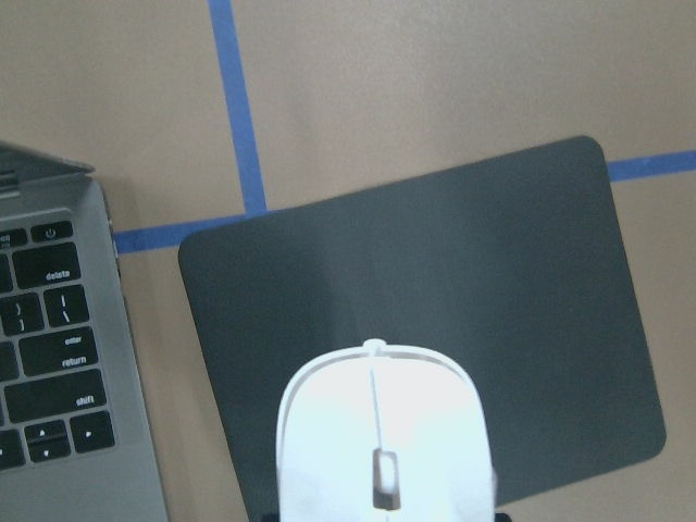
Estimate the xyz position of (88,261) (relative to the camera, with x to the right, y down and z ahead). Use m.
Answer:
(-0.113, -0.001, 0.219)

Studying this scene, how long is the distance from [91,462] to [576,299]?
9.36 inches

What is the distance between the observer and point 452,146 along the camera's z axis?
0.792 feet

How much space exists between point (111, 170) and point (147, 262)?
0.146 feet

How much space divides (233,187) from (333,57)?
0.077m

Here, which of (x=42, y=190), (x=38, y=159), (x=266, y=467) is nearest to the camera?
(x=38, y=159)

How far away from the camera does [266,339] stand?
0.235m

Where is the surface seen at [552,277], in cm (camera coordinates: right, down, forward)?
(10.0, 0.7, 24.7)

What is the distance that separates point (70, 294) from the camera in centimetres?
21.8

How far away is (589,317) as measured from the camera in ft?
0.818

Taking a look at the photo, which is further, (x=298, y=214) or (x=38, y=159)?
(x=298, y=214)

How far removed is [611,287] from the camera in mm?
250

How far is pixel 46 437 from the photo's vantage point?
0.719ft

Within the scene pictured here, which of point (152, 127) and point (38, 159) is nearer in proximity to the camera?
point (38, 159)

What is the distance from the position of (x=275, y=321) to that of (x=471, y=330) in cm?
9.4

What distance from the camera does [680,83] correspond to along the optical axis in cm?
25.1

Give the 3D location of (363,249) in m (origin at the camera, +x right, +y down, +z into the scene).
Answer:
(0.007, -0.006, 0.238)

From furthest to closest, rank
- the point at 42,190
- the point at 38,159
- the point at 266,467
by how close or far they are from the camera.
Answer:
the point at 266,467
the point at 42,190
the point at 38,159

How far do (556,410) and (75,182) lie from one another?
248 mm

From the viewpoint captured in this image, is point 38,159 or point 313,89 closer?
point 38,159

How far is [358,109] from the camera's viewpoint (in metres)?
0.237

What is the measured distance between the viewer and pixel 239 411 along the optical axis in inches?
9.25

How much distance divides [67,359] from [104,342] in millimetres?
17
